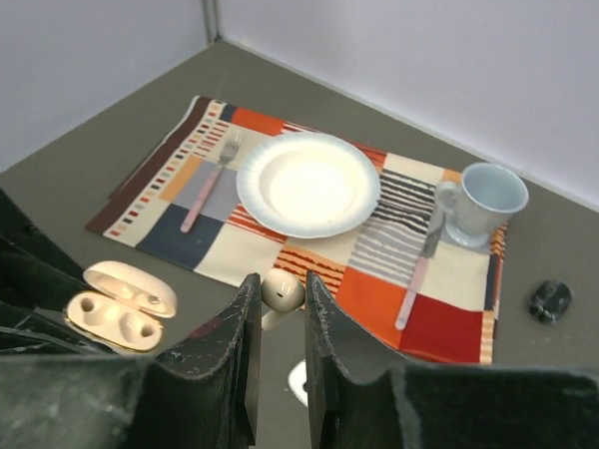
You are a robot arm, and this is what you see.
Seen from the camera, point <321, 140> lies at a depth of 24.6 in.
The vector from point <243, 420> to the earbud seen at <280, 291> has a length of 2.9 in.
The actual distance between point <280, 124> and point <360, 357> is close to 25.6 in.
